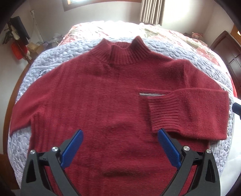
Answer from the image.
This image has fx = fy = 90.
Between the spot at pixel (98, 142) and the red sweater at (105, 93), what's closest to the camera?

the spot at pixel (98, 142)

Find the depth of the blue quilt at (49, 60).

roughly 10.7 inches

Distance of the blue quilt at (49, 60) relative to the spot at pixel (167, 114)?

roughly 17.7 inches

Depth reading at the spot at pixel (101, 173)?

roughly 5.5 inches

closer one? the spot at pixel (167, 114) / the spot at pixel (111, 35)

the spot at pixel (167, 114)

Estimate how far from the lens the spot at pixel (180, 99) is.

roughly 7.1 inches

